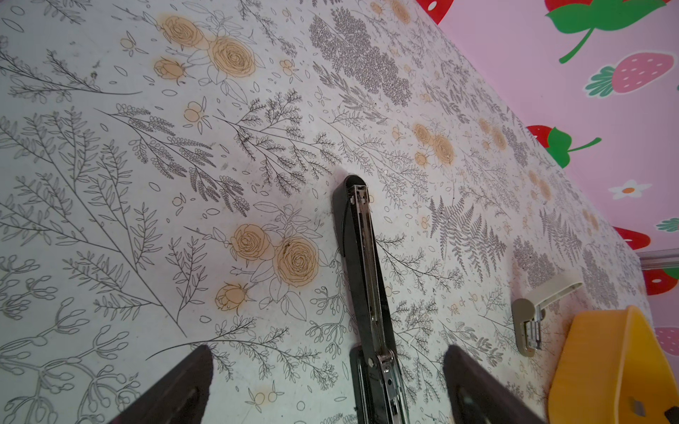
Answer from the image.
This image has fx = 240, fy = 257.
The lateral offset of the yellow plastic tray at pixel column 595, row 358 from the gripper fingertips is 13.6in right.
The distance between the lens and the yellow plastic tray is 12.0in.
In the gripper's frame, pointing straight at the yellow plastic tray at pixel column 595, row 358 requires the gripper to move down.
